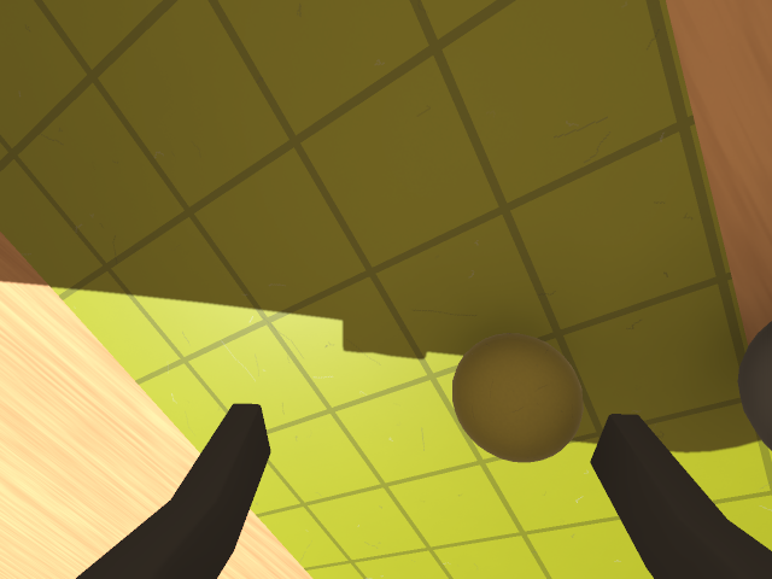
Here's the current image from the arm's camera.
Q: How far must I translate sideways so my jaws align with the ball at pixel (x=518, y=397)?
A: Centering the tool tip on the ball at pixel (x=518, y=397) calls for a sideways translation of 2.4 cm right.
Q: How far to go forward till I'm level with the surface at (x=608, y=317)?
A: Ignoring sideways offset, the surface at (x=608, y=317) is ahead of the fingertips along the gripper's pointing direction by 3.6 cm.
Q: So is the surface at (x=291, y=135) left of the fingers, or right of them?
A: To center on the surface at (x=291, y=135), the arm must translate left.
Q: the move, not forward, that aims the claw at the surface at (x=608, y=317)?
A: Depth aside, aligning with the surface at (x=608, y=317) needs a move of 6.2 cm right and 1.7 cm up.
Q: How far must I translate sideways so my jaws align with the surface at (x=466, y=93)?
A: Compared with the fingertips, the surface at (x=466, y=93) sits off to the side by 0.9 cm right.
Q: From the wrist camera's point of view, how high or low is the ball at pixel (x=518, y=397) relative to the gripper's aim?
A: To bring the jaws onto the ball at pixel (x=518, y=397) vertically in the wrist view, the gripper should travel 1.0 cm up.
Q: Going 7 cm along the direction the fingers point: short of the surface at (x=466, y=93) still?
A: No.
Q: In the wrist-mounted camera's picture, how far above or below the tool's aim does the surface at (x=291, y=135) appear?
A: In the wrist camera image, the vertical offset of the surface at (x=291, y=135) from the gripper's pointing line is 7.3 cm up.
